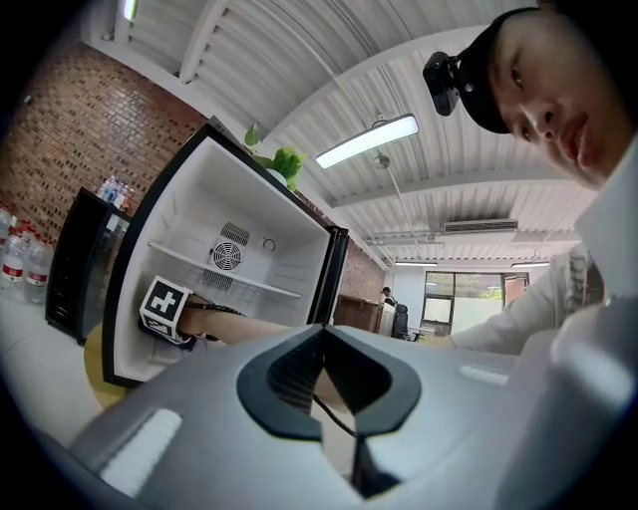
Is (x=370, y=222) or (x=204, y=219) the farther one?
(x=370, y=222)

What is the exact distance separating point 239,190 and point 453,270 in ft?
17.276

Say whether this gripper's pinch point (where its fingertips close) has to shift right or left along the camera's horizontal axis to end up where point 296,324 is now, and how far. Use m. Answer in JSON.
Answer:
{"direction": "left", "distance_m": 0.079}

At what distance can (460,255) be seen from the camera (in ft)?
11.184

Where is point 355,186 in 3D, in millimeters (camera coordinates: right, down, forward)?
(585, -1199, 2533)

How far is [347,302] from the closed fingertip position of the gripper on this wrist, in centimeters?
138.4

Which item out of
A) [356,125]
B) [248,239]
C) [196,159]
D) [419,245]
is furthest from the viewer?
[419,245]

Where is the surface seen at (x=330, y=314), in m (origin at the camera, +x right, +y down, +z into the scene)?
(0.021, 0.159, 0.378)

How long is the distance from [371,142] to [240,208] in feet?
4.977

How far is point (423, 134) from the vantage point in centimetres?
131.1

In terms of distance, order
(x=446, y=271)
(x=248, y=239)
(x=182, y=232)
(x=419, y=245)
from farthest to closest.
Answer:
(x=446, y=271)
(x=419, y=245)
(x=248, y=239)
(x=182, y=232)

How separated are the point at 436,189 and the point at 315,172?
1.939 meters

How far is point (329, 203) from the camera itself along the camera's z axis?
3009 millimetres

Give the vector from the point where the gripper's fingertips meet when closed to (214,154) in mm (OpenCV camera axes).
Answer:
(-206, -236, 103)

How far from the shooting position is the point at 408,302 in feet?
13.231

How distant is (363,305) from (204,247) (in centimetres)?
129.5

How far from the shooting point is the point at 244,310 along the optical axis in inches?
17.45

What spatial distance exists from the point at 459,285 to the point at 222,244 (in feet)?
17.041

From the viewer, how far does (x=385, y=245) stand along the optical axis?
12.410ft

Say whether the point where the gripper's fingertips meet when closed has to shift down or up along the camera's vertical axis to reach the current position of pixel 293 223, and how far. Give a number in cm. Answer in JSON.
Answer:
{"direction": "up", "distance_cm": 13.8}

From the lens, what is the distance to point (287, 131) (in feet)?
5.716

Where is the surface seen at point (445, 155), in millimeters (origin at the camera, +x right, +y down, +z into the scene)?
(1590, -1274, 1429)

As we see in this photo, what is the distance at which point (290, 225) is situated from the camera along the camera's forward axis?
16.92 inches

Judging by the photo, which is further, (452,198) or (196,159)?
(452,198)

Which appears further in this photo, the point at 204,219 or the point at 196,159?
the point at 204,219

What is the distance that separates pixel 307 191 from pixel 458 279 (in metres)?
4.618

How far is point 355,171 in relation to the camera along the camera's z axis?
7.268 feet
